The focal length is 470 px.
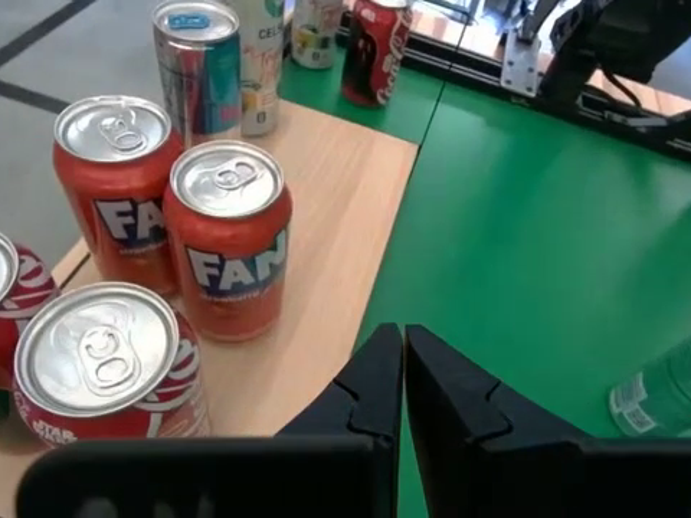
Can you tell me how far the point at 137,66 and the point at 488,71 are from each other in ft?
4.95

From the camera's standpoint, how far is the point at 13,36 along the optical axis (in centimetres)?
172.2

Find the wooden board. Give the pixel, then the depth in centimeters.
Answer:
[326, 274], 35.5 centimeters

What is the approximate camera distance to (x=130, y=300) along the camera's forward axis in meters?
0.18

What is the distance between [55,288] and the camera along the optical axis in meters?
0.20

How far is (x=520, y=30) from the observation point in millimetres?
754

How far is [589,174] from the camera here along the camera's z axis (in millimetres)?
583

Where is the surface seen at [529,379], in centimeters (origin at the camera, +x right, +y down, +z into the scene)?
(15.6, 10.2, 38.8)

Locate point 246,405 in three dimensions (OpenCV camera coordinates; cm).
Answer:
(-5.8, 8.7, 27.6)

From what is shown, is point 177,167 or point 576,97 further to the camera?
point 576,97

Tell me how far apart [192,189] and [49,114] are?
5.309ft

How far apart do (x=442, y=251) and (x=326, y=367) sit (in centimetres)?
21.0

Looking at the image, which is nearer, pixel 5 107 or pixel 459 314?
pixel 459 314

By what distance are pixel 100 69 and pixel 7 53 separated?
30.7 cm

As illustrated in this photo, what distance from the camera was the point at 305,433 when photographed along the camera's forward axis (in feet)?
0.19

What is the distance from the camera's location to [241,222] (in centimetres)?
22.3

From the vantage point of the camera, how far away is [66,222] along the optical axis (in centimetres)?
127.5

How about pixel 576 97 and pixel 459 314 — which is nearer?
pixel 459 314
